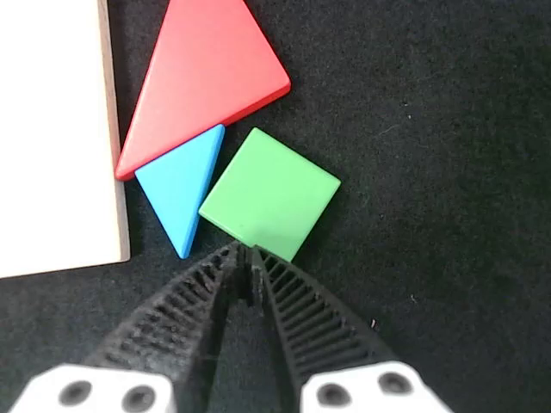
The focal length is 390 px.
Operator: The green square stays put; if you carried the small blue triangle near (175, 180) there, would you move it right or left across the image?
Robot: Right.
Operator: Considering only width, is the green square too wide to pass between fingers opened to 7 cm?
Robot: No.
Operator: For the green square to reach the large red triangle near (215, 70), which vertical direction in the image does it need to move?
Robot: Up.
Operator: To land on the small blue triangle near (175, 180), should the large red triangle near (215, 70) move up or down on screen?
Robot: Down.
